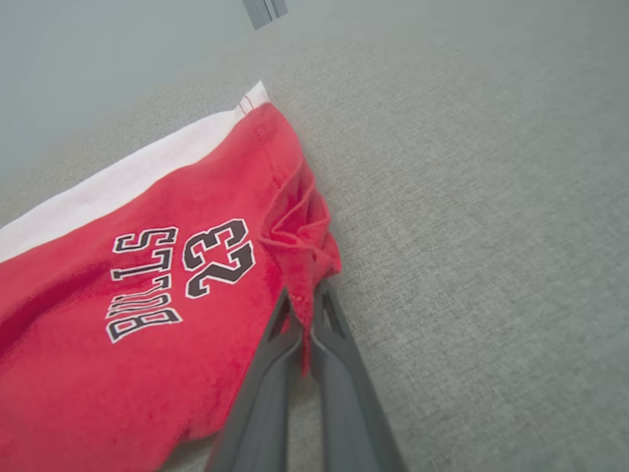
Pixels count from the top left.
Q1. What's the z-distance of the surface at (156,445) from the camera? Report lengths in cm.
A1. ~9 cm.

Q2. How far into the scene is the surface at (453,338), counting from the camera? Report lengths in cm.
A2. ~9 cm.

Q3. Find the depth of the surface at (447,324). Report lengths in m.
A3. ~0.09 m.

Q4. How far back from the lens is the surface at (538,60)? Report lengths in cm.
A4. ~15 cm.

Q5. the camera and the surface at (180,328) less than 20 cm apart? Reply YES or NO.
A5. YES.

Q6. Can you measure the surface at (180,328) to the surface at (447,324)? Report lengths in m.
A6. ~0.09 m.

